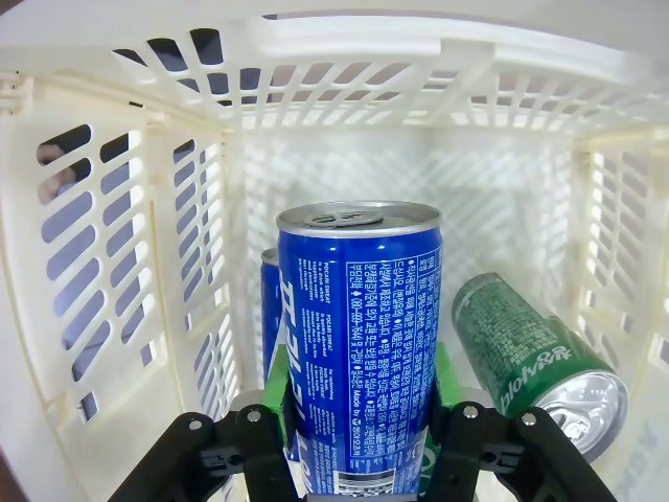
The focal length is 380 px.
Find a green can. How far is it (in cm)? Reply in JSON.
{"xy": [533, 357], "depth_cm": 12.8}
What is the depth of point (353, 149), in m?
0.220
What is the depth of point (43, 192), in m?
0.084
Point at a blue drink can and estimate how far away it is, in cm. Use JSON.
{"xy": [361, 335], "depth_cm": 10.1}
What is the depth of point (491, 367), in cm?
15.1
